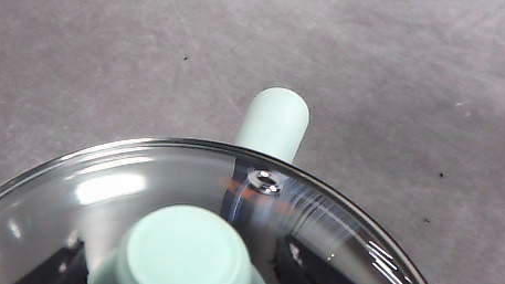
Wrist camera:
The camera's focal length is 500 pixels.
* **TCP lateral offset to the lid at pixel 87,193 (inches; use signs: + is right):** -1.3
